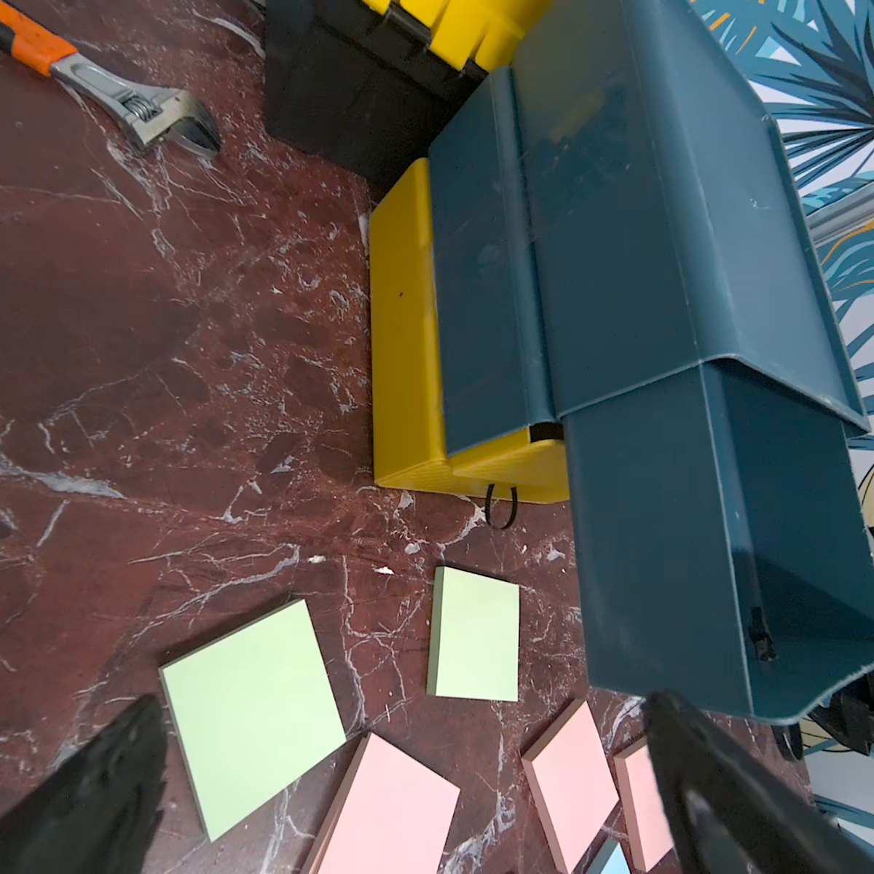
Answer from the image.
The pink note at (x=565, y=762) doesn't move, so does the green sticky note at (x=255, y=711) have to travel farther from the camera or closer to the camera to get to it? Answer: Farther
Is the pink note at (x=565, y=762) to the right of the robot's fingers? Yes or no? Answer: Yes
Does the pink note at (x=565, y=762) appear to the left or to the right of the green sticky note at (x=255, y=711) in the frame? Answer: Right
